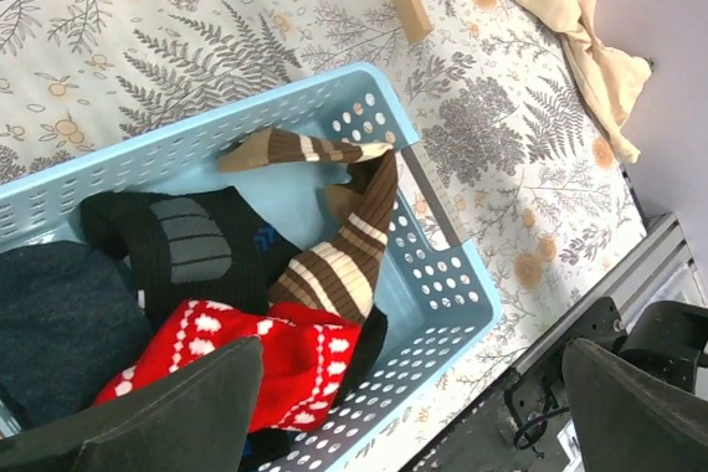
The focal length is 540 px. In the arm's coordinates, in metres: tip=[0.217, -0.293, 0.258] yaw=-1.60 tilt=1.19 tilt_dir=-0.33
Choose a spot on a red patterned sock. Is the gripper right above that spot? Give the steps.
Red patterned sock: at (297, 363)
Spot straight below the gripper: (190, 373)
Error right in the picture ≈ 0.040 m
Error up in the picture ≈ 0.005 m
Picture right, in the arm's axes = (cos(yaw), sin(yaw)) = (cos(-1.60), sin(-1.60)) = (-0.029, -1.000)
Picture up, in the arm's axes = (-sin(yaw), cos(yaw)) = (1.000, -0.029)
Move = error right · picture right + error up · picture up = 0.040 · (-0.029, -1.000) + 0.005 · (1.000, -0.029) = (0.004, -0.040) m
Goal = tip + move = (0.217, -0.293) + (0.004, -0.040) = (0.221, -0.333) m
Distance to move = √(0.004² + (-0.040)²) = 0.040 m
Lined up (within 0.02 m)? 0.040 ≥ 0.02, so no
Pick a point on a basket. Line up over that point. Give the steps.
Basket: at (451, 261)
Spot straight below the gripper: (190, 373)
Error right in the picture ≈ 0.163 m
Error up in the picture ≈ 0.086 m
Picture right, in the arm's axes = (cos(yaw), sin(yaw)) = (cos(-1.60), sin(-1.60)) = (-0.029, -1.000)
Picture up, in the arm's axes = (-sin(yaw), cos(yaw)) = (1.000, -0.029)
Move = error right · picture right + error up · picture up = 0.163 · (-0.029, -1.000) + 0.086 · (1.000, -0.029) = (0.081, -0.165) m
Goal = tip + move = (0.217, -0.293) + (0.081, -0.165) = (0.298, -0.458) m
Distance to move = √(0.081² + (-0.165)²) = 0.184 m
Lined up already (within 0.02 m)? 0.184 ≥ 0.02, so no
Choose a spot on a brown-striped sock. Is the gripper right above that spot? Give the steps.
Brown-striped sock: at (340, 249)
Spot straight below the gripper: (190, 373)
Error right in the picture ≈ 0.084 m
Error up in the picture ≈ 0.089 m
Picture right, in the arm's axes = (cos(yaw), sin(yaw)) = (cos(-1.60), sin(-1.60)) = (-0.029, -1.000)
Picture up, in the arm's axes = (-sin(yaw), cos(yaw)) = (1.000, -0.029)
Move = error right · picture right + error up · picture up = 0.084 · (-0.029, -1.000) + 0.089 · (1.000, -0.029) = (0.087, -0.087) m
Goal = tip + move = (0.217, -0.293) + (0.087, -0.087) = (0.304, -0.380) m
Distance to move = √(0.087² + (-0.087)²) = 0.123 m
Lined up (within 0.02 m)? 0.123 ≥ 0.02, so no
